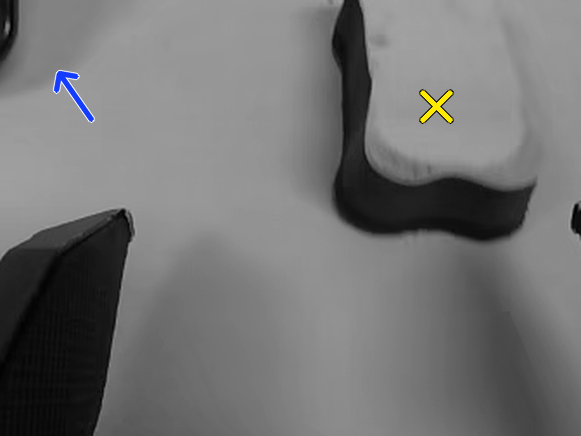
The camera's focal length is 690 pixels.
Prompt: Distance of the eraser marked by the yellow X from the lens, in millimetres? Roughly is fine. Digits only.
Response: 120

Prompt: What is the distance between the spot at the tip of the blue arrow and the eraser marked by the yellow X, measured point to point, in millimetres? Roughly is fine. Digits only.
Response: 77

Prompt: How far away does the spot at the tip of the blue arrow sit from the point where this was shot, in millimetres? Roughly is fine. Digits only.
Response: 140

